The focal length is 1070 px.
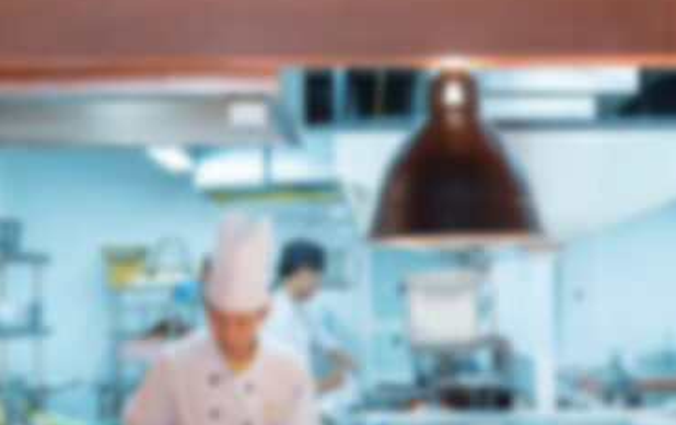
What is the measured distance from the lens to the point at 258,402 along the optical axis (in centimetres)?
350

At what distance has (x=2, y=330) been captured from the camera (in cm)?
546

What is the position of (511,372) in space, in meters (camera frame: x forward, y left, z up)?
(5.45, -0.90, -0.83)

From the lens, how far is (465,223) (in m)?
2.39

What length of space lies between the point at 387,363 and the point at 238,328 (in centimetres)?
531

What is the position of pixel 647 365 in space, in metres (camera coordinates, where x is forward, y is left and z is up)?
(8.71, -2.57, -1.27)

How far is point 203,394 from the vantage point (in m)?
3.46

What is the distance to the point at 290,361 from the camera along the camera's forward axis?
11.8ft

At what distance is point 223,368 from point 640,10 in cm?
196

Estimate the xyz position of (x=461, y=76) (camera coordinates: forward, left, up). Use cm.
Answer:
(252, -29, 32)

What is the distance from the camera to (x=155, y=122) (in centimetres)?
415

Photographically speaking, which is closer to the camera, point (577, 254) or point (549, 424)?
point (549, 424)

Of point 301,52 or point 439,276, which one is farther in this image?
point 439,276

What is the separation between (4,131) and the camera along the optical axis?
4.26 meters

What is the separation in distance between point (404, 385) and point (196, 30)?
405 centimetres

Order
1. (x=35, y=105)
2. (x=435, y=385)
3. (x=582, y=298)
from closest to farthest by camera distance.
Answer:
1. (x=35, y=105)
2. (x=435, y=385)
3. (x=582, y=298)

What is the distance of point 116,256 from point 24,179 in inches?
60.9

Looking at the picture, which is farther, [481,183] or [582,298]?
[582,298]

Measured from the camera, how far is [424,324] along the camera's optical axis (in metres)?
4.71

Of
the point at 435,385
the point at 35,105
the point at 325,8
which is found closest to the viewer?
the point at 325,8

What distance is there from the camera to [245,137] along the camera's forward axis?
162 inches

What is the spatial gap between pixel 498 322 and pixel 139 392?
2343mm

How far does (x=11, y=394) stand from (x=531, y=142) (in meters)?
3.32
